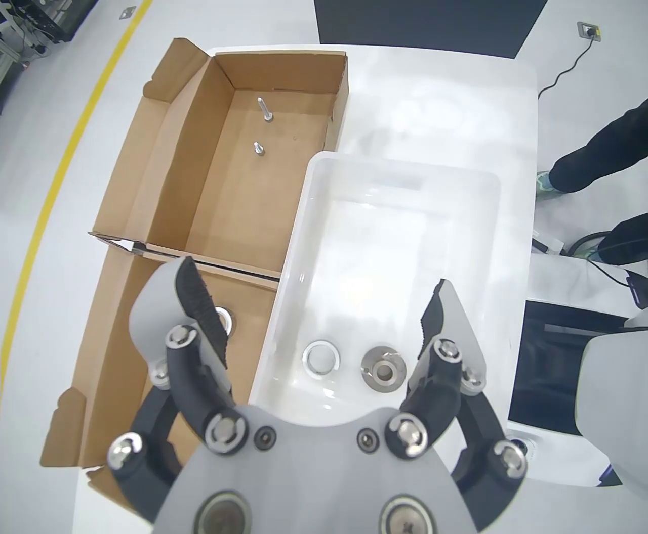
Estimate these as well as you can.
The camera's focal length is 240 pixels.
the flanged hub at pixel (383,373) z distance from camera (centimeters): 28.9
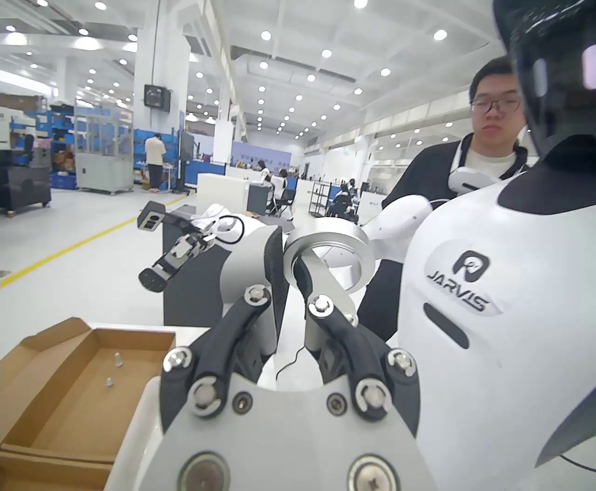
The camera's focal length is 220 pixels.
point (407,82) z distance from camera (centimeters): 540.8
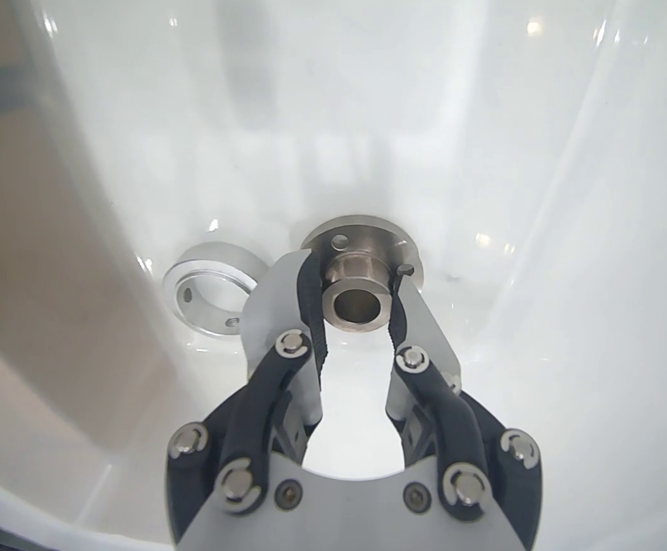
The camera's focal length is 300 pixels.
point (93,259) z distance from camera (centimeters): 12.1
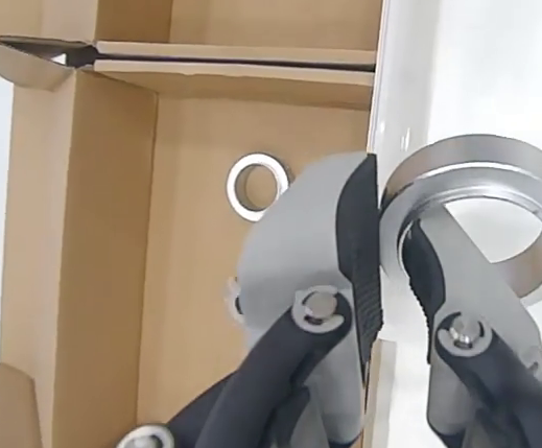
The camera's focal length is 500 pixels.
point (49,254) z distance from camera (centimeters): 41.7
